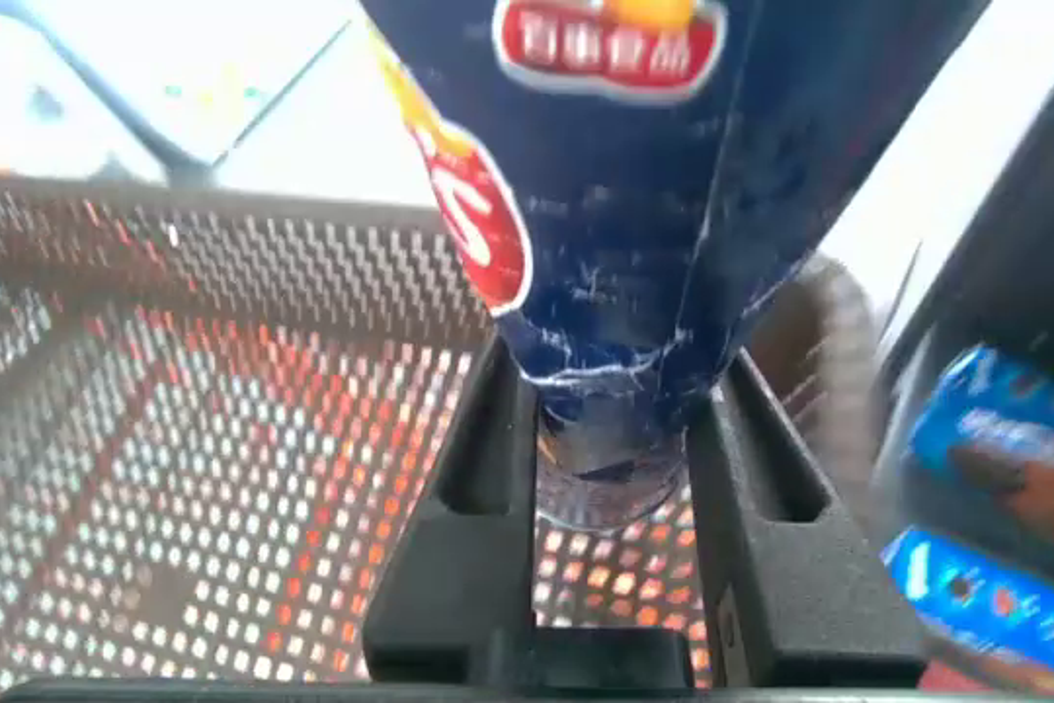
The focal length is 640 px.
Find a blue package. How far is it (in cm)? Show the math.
Pixel: (992, 608)
Edges: (994, 655), (1028, 576)
Size in the image = √((1028 - 994)² + (655 - 576)²) = 86 px
Physical size ≈ 5.6 cm
Depth = focal length × physical size / size in the image = 640 × 5.6 / 86 = 41.7 cm
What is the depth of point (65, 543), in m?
0.307
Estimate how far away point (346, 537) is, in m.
0.288
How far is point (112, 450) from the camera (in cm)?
32.9
